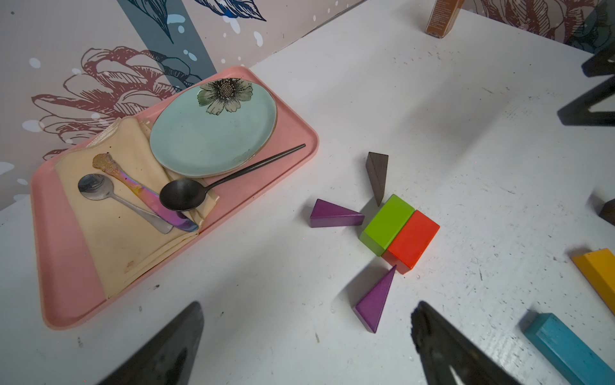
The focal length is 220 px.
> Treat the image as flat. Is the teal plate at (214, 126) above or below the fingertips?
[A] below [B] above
[B] above
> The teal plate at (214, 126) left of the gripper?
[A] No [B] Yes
[B] Yes
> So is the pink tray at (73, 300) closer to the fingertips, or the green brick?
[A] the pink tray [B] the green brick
[B] the green brick
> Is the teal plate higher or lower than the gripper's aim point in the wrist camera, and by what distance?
0.012 m up
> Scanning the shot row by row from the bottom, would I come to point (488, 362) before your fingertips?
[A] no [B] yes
[B] yes
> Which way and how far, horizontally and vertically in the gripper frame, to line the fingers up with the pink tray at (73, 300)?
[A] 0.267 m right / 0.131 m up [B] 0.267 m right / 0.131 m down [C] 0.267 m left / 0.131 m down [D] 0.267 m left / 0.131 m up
[C] 0.267 m left / 0.131 m down
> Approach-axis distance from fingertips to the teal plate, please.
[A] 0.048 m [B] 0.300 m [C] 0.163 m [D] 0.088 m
[B] 0.300 m
